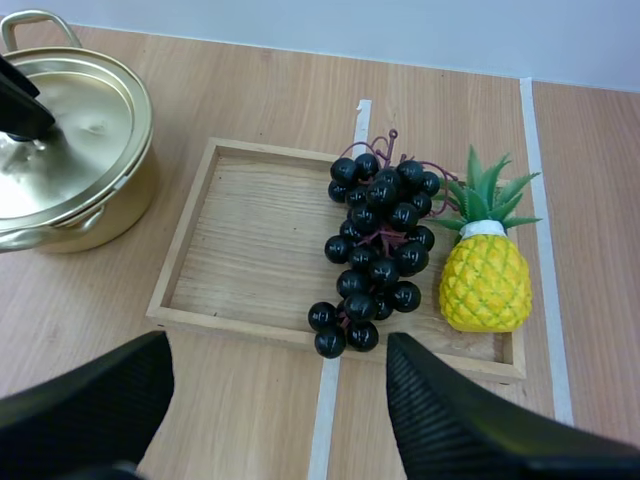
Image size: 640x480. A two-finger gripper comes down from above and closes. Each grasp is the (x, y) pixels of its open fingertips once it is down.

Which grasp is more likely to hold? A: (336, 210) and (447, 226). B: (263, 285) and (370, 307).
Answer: A

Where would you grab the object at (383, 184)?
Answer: [[321, 252], [443, 233]]

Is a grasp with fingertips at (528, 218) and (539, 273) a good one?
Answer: No

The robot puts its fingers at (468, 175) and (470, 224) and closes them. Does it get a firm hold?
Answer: Yes

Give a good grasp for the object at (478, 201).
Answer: [[469, 182], [473, 217]]

